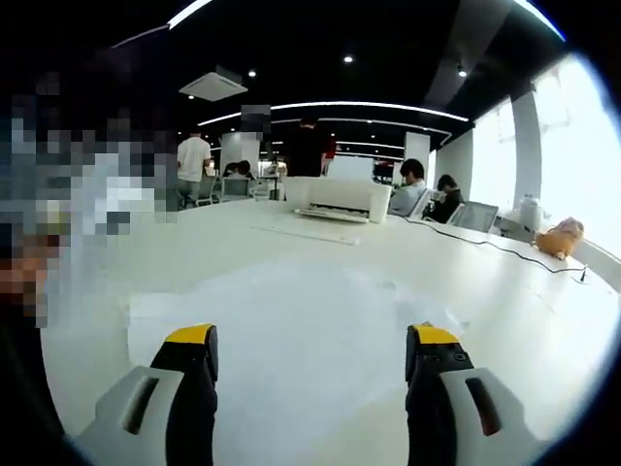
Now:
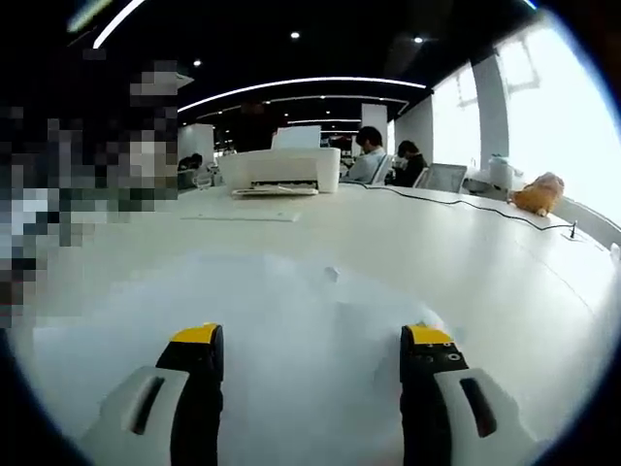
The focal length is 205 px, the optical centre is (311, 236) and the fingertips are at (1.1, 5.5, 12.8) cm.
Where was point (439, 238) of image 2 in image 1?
[464, 274]
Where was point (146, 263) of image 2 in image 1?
[230, 265]
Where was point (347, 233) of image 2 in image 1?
[397, 260]
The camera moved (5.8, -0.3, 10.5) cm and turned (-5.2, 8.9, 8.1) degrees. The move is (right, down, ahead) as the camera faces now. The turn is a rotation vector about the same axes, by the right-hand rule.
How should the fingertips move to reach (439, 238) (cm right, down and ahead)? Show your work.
In image 1: (464, 274)
Lens distortion: too large to triangulate
Depth by eye ≈ 27.4 cm
Right of the camera ≈ 19.9 cm
Down from the camera ≈ 0.3 cm
From the fingertips = (right, down, depth) − fingertips = (19.9, 0.3, 27.4) − (1.1, 5.5, 12.8) = (18.8, -5.2, 14.6) cm
If I closed now, would that point be between the fingertips? no
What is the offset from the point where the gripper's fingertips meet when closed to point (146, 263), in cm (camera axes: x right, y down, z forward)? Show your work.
In image 1: (230, 265)
Lens distortion: too large to triangulate
Depth by eye ≈ 21.2 cm
Right of the camera ≈ -22.7 cm
Down from the camera ≈ 3.8 cm
From the fingertips = (right, down, depth) − fingertips = (-22.7, 3.8, 21.2) − (1.1, 5.5, 12.8) = (-23.8, -1.7, 8.4) cm
If I closed now, would that point be between the fingertips? no
